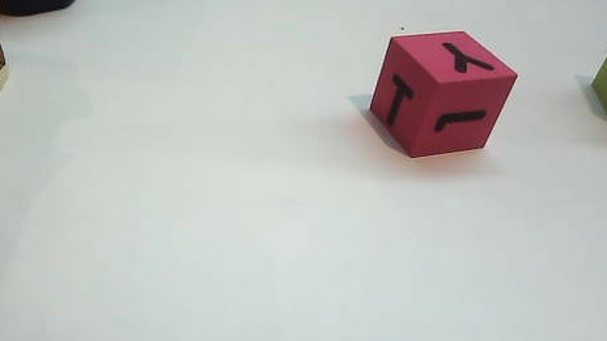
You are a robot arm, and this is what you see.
So the gripper opens to 3 cm. Is the red block at x=441, y=93 narrow enough for it?
Answer: no
Which way should someone move the red block at x=441, y=93 so it appears centred left-to-right in the photo, with the camera unchanged?
Answer: left
